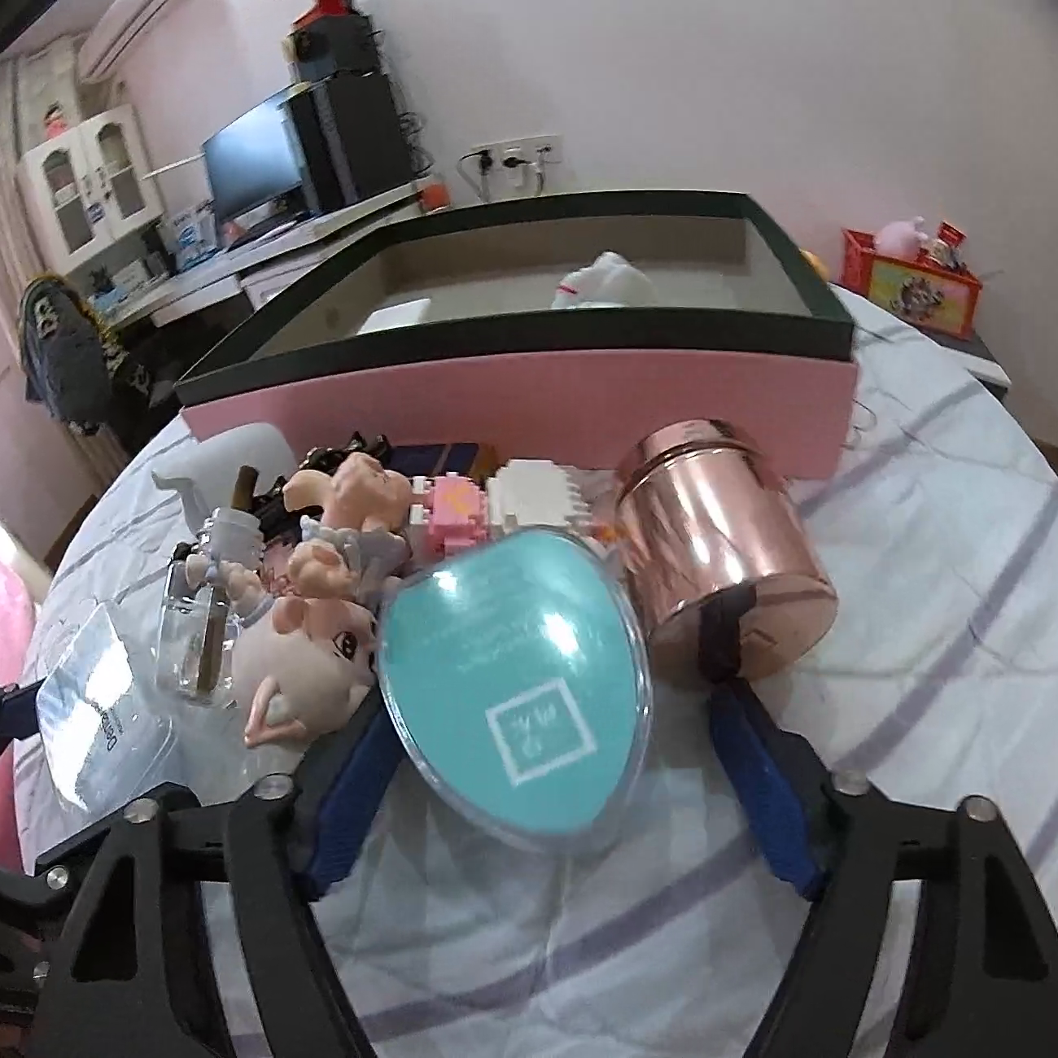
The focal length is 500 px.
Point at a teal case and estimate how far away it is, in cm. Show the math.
Pixel: (514, 662)
Edge pixels: (404, 744), (642, 646)
Apparent size = √((642 − 404)² + (744 − 646)²) = 257 px
Real size ≈ 4.8 cm
Distance = focal length × real size / apparent size = 500 × 4.8 / 257 = 9.3 cm
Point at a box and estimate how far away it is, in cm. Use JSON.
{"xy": [934, 299], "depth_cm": 77.9}
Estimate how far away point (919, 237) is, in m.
0.72
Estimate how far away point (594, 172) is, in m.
1.01
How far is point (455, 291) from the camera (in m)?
0.31
